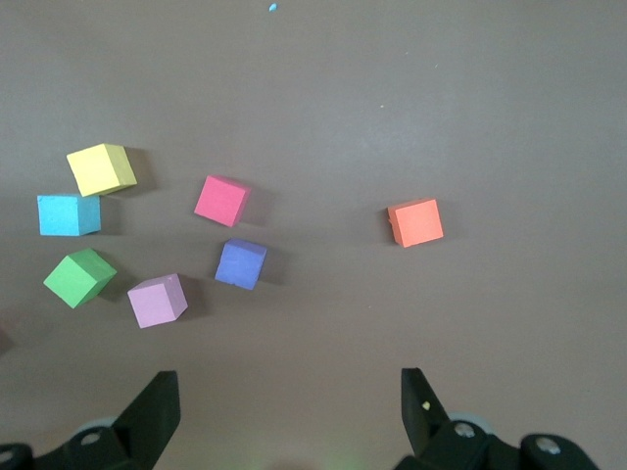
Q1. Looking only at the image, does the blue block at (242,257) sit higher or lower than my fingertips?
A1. higher

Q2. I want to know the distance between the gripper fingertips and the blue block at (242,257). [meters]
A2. 0.423 metres

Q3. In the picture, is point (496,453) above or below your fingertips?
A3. below

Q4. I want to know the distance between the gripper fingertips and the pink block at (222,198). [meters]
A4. 0.430 metres

